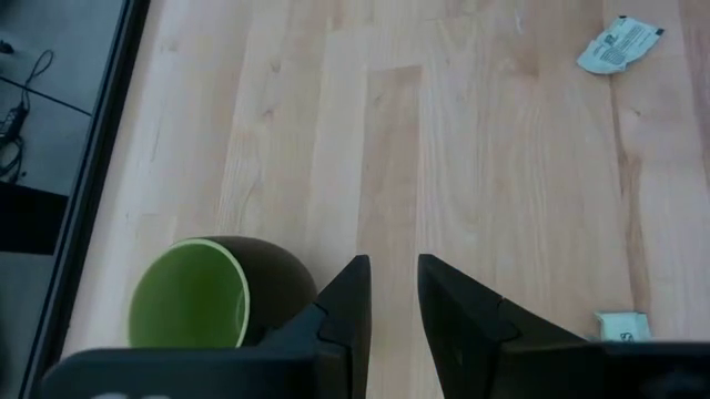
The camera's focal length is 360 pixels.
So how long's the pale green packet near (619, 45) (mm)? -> 50 millimeters
